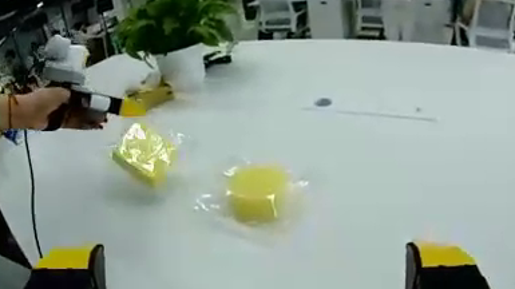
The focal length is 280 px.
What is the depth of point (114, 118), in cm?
76.0
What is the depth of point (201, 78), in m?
0.874
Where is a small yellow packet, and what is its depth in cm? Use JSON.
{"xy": [143, 154], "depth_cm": 41.7}
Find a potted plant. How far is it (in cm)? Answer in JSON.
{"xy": [167, 28], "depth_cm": 67.0}
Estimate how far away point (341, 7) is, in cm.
288.4
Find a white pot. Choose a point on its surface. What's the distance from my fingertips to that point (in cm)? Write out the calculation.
Where the fingertips would meet: at (278, 239), depth ≈ 12.8 cm
White pot: at (182, 67), depth ≈ 80.2 cm
Forward = object depth - fingertip depth = 80.2 - 12.8 = 67.4 cm
Right of the fingertips ≈ -22.4 cm
Down from the fingertips ≈ -22.1 cm
Distance = √(forward² + right² + down²) = √(67.4² + (-22.4)² + (-22.1)²) = 74.4 cm
